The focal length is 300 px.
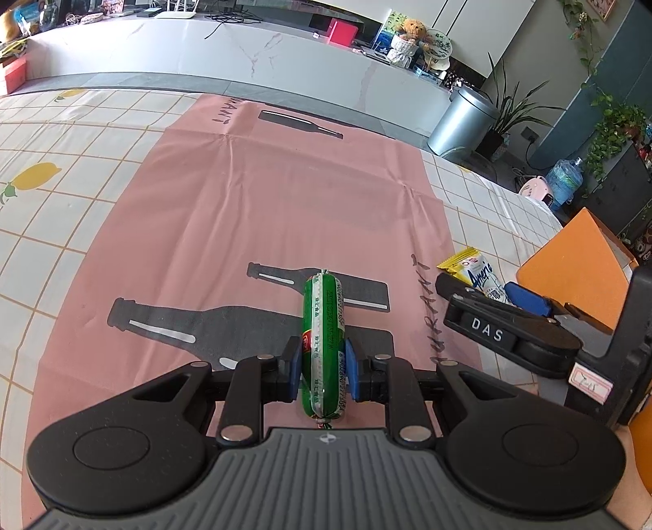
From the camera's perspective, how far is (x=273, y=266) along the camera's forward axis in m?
0.20

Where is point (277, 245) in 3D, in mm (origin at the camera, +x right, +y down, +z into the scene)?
(-34, -19, 207)

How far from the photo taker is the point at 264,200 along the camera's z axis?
22.6cm

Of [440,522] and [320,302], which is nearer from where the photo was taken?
[440,522]

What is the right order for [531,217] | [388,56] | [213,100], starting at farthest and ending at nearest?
[388,56]
[531,217]
[213,100]

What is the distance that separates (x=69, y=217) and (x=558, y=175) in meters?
2.55

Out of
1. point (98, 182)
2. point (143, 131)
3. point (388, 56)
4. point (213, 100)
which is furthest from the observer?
point (388, 56)

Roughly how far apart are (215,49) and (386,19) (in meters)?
0.90

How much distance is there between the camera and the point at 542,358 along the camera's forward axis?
13.0 centimetres

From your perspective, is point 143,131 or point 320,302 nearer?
point 320,302

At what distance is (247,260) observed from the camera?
0.19 m

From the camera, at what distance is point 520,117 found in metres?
1.37

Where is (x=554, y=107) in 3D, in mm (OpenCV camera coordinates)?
(1645, -1197, 1479)

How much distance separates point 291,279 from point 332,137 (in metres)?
0.20

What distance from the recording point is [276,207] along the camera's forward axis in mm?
226

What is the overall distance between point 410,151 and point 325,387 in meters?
0.34

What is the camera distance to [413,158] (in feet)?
1.17

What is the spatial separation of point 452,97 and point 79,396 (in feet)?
5.61

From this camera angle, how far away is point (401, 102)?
4.535 feet

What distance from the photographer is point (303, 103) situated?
1284 mm

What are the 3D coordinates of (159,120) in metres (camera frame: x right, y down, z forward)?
(-0.170, -0.154, 0.245)

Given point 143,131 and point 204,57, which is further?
point 204,57

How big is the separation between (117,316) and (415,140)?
1621 millimetres
